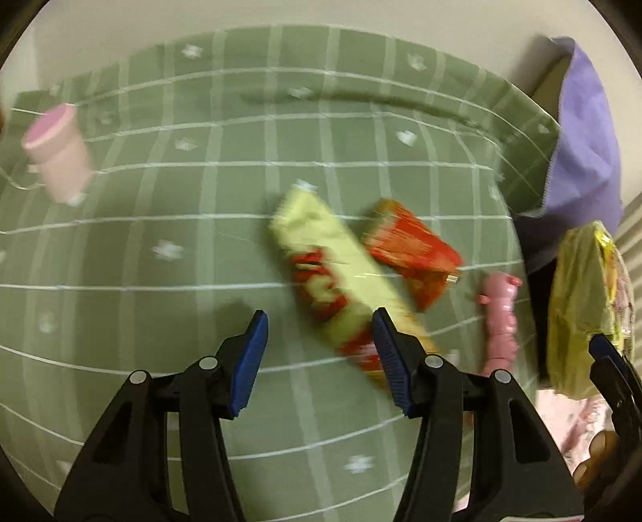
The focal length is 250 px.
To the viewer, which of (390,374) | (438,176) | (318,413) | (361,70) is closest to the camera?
(390,374)

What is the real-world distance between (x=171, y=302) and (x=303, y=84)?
18.9cm

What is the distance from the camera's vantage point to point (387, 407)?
0.133m

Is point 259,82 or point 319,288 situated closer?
point 319,288

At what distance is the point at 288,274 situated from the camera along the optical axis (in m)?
0.155

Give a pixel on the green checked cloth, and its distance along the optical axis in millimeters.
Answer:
[201,225], 150 millimeters

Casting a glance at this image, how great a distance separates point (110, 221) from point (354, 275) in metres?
0.167

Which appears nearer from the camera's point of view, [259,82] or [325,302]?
[325,302]

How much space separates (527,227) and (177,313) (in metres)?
0.383

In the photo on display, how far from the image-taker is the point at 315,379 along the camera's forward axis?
130 millimetres

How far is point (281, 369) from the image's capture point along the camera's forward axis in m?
0.128

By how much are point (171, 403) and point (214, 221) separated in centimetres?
11.9

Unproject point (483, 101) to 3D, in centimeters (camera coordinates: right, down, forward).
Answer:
(17.3, -16.2, 17.3)

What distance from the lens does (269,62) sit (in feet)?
0.505

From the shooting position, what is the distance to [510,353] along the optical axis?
153 mm

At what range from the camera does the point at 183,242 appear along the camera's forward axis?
0.463 ft

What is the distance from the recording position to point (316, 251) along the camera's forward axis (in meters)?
0.132

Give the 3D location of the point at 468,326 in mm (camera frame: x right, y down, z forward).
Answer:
(132, 59, 180)
